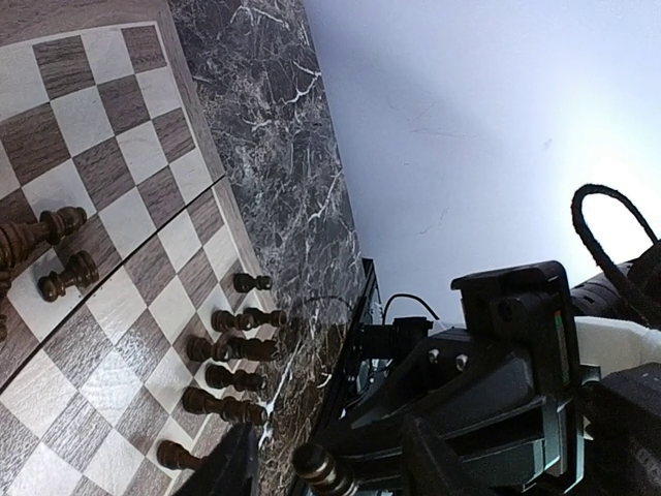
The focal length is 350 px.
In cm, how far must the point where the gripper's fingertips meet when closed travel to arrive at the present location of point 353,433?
2.2

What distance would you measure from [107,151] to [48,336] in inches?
3.72

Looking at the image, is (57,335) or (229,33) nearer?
(57,335)

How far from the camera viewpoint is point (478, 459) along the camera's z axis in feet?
0.324

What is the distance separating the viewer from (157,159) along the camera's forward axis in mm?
188

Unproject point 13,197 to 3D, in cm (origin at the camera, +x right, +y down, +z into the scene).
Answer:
(-12.6, -2.1, 10.6)

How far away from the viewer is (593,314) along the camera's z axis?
128mm

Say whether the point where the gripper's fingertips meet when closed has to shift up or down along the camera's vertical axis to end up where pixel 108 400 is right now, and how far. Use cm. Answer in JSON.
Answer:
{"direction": "down", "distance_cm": 2.1}

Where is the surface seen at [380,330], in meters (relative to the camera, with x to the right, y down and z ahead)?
(0.102, 0.139, 0.597)

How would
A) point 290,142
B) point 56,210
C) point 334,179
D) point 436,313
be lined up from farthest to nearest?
point 436,313, point 334,179, point 290,142, point 56,210

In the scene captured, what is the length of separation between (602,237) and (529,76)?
1.266ft

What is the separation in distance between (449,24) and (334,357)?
0.592 meters

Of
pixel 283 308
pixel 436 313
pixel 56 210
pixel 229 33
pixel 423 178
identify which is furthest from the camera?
pixel 436 313

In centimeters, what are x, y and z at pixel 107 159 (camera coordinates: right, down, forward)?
(-10.8, -4.5, 15.4)

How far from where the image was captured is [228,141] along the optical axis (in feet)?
0.988

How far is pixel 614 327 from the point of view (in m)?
0.097

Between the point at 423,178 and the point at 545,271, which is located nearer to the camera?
the point at 545,271

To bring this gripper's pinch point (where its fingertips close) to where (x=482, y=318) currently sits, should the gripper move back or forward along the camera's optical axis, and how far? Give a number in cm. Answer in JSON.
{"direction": "forward", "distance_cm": 5.2}

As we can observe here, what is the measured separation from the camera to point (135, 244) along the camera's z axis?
17.1 cm

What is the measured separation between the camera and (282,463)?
1.132ft

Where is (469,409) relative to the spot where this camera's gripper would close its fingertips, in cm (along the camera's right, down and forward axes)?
(4.6, -0.2, 0.9)

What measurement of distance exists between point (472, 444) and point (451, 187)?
24.57 inches

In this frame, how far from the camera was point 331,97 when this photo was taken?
2.054 feet

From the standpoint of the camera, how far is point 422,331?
0.540 meters

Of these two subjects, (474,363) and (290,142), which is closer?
(474,363)

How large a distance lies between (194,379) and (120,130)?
155mm

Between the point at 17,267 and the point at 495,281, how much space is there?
197 millimetres
